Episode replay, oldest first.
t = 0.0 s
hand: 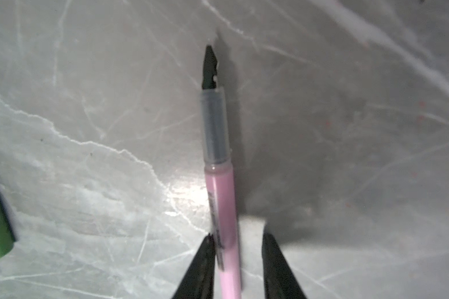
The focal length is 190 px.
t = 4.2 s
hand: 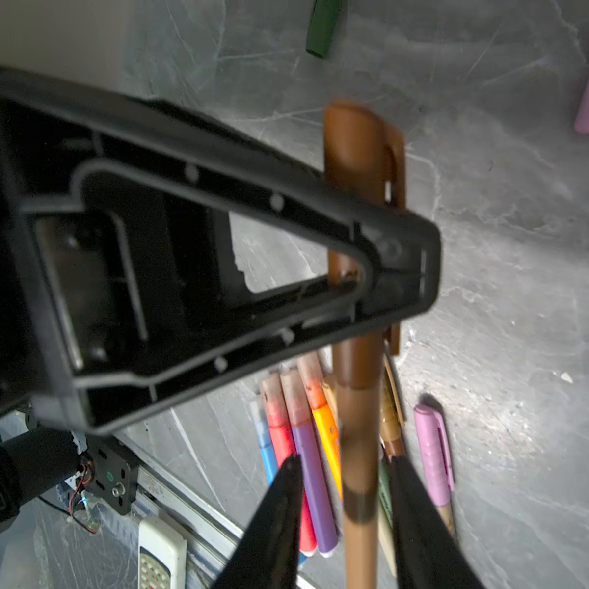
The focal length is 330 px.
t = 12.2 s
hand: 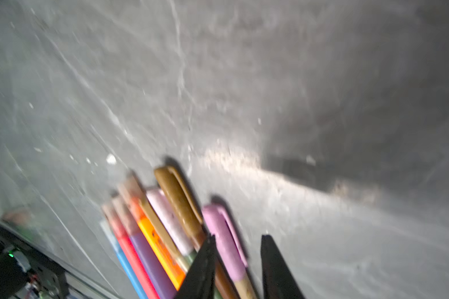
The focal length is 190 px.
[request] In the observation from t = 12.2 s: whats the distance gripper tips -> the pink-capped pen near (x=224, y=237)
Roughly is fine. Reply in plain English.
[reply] Distance from the fingertips to the pink-capped pen near (x=224, y=237): 56 mm.
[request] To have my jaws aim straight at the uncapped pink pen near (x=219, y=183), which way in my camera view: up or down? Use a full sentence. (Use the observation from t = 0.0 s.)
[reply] Seen from the hand camera, aiming at the uncapped pink pen near (x=219, y=183) calls for a shift up.
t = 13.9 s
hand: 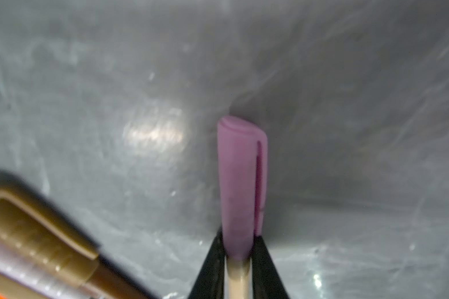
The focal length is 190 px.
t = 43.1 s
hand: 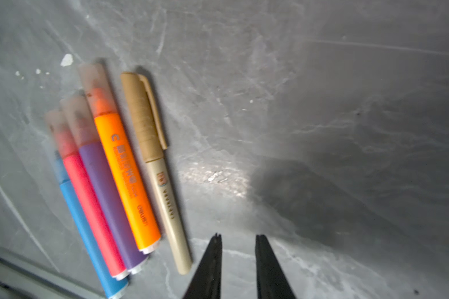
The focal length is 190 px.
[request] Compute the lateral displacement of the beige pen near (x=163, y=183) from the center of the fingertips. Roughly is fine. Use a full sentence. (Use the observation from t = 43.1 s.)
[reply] The lateral shift required before the jaws line up with the beige pen near (x=163, y=183) is 49 mm left.
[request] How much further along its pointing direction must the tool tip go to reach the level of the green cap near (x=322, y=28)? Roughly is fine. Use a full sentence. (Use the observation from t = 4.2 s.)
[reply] The approach-axis offset between the TCP and the green cap near (x=322, y=28) is 171 mm.
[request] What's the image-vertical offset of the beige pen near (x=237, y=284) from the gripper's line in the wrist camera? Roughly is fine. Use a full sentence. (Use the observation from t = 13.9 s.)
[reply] Relative to where the jaws point in the wrist view, the beige pen near (x=237, y=284) is 16 mm down.
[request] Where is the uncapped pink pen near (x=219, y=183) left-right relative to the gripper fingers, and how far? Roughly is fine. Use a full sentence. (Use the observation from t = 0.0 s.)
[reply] The TCP must translate sideways to align with the uncapped pink pen near (x=219, y=183), by 6 mm left.
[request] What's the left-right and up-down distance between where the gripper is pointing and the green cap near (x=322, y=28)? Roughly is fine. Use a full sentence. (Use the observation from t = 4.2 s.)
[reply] To face the green cap near (x=322, y=28) head-on, the hand should translate 10 mm left and 126 mm up.
